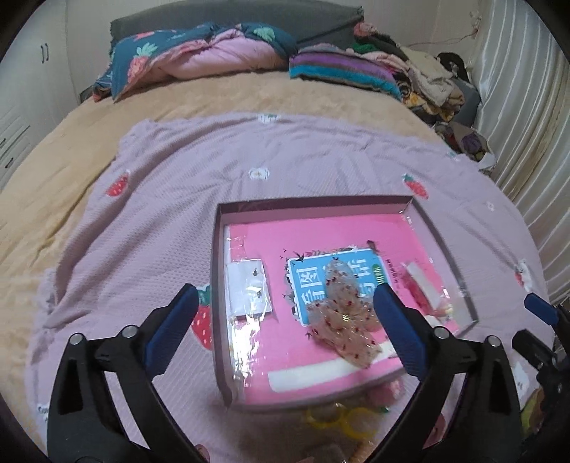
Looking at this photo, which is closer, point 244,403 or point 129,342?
point 129,342

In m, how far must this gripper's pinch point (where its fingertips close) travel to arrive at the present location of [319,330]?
0.08

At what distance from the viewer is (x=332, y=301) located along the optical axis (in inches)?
7.97

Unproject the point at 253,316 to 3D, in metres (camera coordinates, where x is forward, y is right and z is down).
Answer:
(0.207, -0.031, 0.089)

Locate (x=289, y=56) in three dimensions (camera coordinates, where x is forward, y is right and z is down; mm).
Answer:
(892, 26, -889)

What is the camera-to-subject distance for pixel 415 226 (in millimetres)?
313

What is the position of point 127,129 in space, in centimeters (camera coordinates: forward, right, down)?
(49.2, -47.8, -29.8)

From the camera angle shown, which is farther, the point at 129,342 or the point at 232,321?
the point at 232,321

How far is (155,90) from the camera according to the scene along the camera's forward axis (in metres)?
0.74

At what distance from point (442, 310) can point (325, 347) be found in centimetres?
17.6

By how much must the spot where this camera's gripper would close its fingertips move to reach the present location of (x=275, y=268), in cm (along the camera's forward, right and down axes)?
(12.3, -1.0, 1.3)

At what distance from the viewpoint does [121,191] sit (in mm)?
281

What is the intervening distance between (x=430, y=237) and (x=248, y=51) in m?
1.10

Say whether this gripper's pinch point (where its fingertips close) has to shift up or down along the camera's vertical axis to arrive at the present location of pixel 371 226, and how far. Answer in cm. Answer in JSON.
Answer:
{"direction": "up", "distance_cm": 3.6}

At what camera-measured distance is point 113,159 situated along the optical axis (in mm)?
379

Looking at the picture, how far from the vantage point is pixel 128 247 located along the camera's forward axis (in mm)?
232

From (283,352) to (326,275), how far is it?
90 millimetres

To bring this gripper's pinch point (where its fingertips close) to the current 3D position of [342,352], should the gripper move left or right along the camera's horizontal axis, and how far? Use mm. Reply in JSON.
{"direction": "right", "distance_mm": 57}

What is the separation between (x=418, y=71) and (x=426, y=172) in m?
1.42

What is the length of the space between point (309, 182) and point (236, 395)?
1.023 ft

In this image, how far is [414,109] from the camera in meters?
1.25

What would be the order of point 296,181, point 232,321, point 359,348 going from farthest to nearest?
point 296,181 → point 232,321 → point 359,348

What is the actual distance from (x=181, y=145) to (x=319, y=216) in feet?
1.00

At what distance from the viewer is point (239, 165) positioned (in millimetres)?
359

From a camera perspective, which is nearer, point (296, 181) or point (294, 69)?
point (296, 181)

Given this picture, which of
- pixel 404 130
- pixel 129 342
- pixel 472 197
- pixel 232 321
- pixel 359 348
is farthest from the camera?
pixel 404 130

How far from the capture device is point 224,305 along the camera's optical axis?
21.3cm
